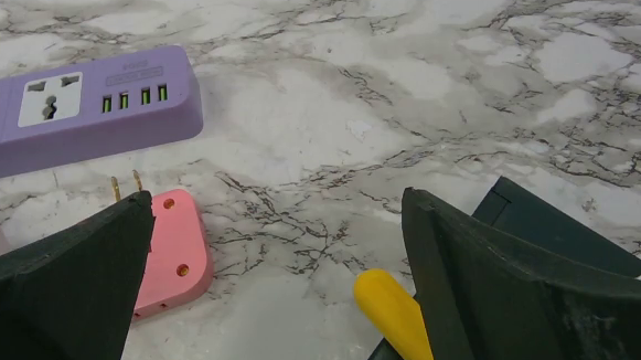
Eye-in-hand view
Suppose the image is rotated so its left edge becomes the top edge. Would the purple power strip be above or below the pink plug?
above
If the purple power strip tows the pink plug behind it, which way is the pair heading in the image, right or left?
left
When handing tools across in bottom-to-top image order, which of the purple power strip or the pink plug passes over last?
the purple power strip
